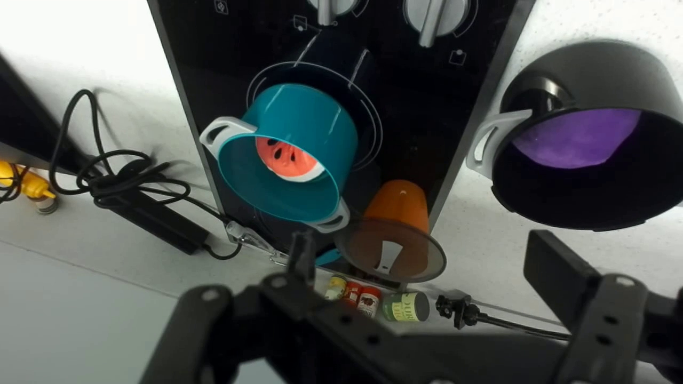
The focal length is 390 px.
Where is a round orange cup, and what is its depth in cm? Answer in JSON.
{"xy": [398, 202], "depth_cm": 39.2}
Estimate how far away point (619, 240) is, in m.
0.403
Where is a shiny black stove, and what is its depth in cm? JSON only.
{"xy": [421, 107], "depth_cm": 34.3}
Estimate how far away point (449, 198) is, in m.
0.429
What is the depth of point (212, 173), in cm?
52.1
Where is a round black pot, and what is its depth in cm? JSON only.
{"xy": [611, 75], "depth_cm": 23.2}
